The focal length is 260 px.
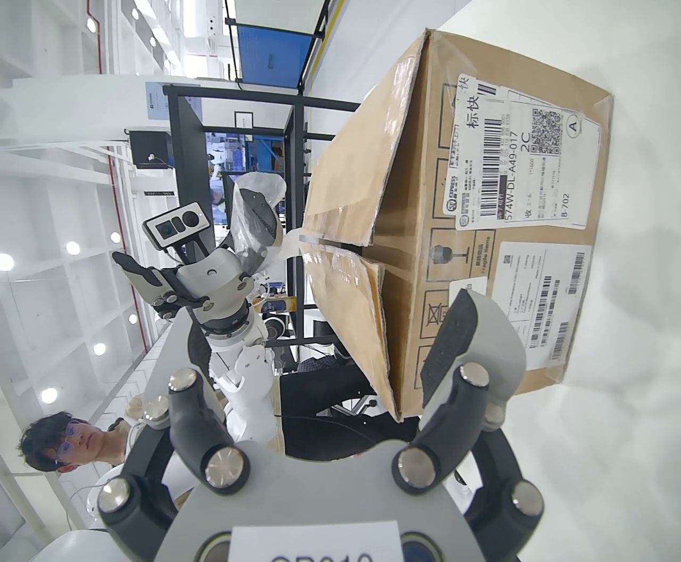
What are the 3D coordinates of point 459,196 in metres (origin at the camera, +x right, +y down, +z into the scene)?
(0.075, -0.049, 0.152)

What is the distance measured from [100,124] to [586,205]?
4.74m

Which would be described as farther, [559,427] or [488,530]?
[559,427]

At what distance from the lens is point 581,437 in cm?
20.5

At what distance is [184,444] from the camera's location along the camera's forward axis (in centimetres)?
6.3

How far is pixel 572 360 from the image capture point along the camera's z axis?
213 mm

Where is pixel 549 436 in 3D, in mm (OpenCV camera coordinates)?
(207, 152, 234)

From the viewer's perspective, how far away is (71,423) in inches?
36.00

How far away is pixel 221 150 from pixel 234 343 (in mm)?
4130

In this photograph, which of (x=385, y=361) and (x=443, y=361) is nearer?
(x=443, y=361)

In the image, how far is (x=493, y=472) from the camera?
2.72 inches

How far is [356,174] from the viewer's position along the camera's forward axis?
0.19m

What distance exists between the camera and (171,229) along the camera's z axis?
275 millimetres

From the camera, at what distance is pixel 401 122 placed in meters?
0.14

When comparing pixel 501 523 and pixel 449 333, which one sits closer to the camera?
pixel 501 523

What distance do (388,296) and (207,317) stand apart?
179mm

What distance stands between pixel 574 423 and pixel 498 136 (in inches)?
9.85
